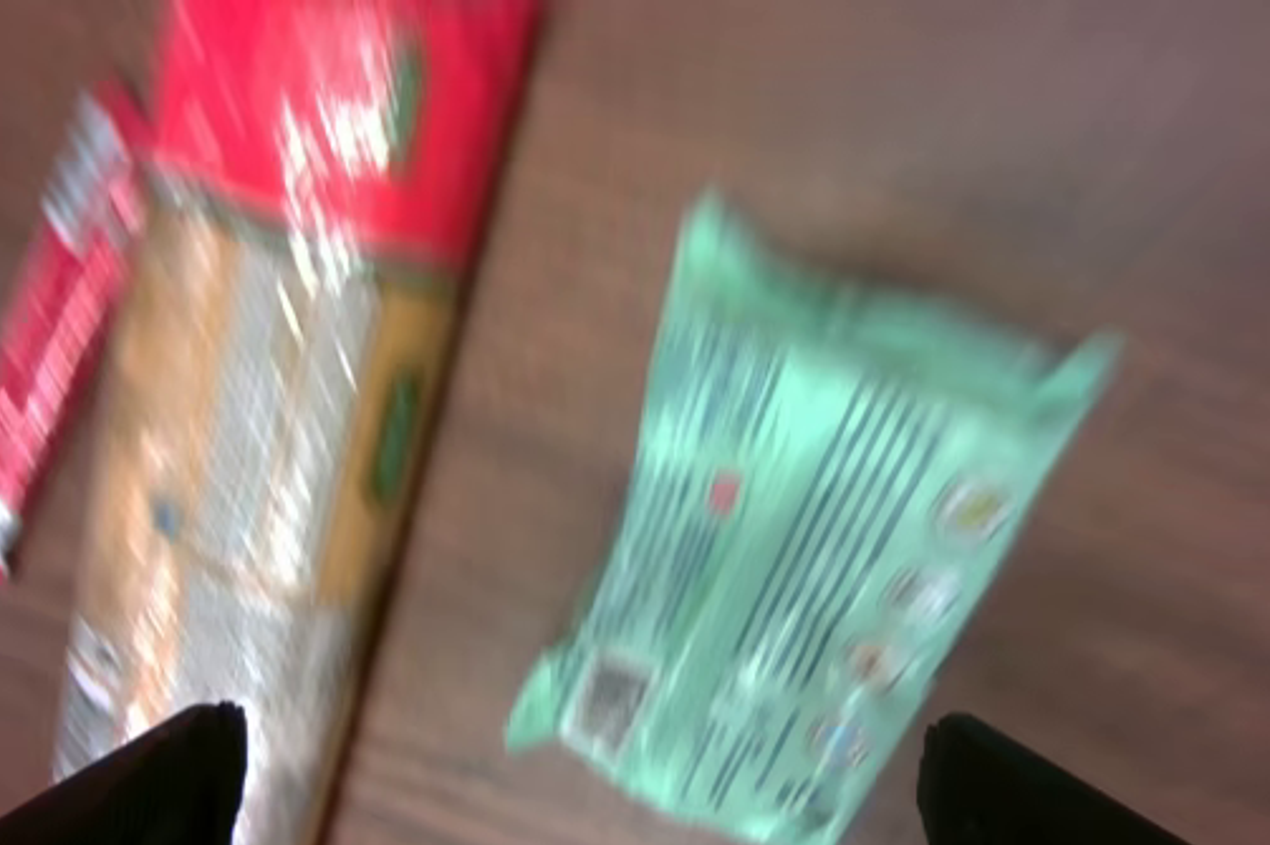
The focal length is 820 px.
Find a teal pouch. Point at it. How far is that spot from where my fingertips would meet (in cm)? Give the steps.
Where the fingertips would meet: at (585, 751), depth ≈ 9.5 cm
Teal pouch: at (859, 419), depth ≈ 14.6 cm
Forward = object depth - fingertip depth = 14.6 - 9.5 = 5.1 cm
Right of the fingertips ≈ 4.9 cm
Down from the fingertips ≈ -4.0 cm
Straight-line distance = √(forward² + right² + down²) = √(5.1² + 4.9² + (-4.0)²) = 8.1 cm
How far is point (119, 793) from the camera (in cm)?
7.2
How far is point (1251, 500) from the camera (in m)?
0.15
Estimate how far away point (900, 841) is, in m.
0.18
